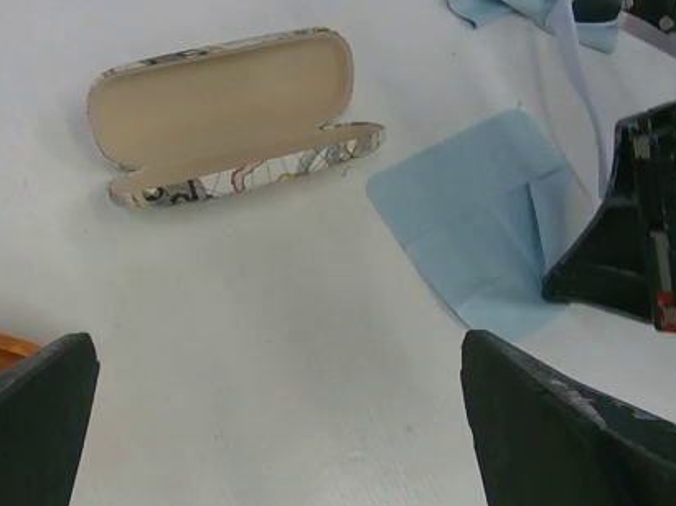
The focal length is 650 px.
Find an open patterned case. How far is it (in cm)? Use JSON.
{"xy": [228, 117], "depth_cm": 38.2}
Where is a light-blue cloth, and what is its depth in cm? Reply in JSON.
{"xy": [485, 220], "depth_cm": 40.6}
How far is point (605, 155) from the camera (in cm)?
43.3
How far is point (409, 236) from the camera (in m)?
0.394
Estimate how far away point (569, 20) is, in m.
0.442
